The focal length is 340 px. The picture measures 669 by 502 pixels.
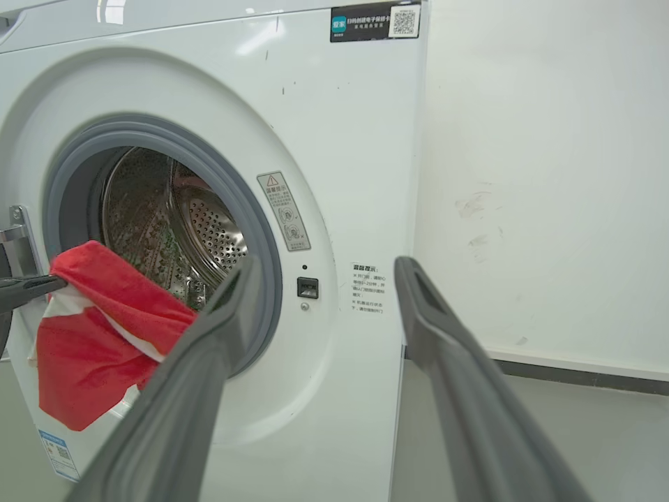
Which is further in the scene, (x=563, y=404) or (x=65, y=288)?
(x=563, y=404)

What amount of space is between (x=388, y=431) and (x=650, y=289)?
32.59 inches

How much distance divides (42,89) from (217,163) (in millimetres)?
229

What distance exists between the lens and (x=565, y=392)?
0.899 metres

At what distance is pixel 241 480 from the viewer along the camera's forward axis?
459 mm

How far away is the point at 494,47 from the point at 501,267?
1.686ft

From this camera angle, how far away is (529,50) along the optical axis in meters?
0.739

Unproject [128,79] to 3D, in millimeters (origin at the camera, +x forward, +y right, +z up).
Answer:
(333, -208, 173)

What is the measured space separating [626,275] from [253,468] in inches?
35.82

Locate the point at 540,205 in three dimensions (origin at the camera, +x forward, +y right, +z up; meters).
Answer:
(0.824, 0.486, 0.108)

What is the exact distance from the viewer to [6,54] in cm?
34.5

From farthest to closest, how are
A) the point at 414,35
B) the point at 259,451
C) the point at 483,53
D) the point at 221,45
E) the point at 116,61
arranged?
the point at 483,53
the point at 259,451
the point at 116,61
the point at 221,45
the point at 414,35

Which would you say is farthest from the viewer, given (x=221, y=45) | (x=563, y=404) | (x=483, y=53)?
(x=563, y=404)

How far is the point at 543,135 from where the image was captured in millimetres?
781

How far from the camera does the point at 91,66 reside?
336 millimetres

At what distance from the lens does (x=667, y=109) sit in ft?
2.323

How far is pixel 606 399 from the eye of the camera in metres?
0.867

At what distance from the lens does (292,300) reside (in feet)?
1.206

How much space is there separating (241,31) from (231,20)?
1.4cm

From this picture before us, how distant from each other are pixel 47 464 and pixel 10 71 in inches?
28.97

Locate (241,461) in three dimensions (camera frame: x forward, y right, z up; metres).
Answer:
(0.445, -0.123, -0.277)

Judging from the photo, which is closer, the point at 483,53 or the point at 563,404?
the point at 483,53
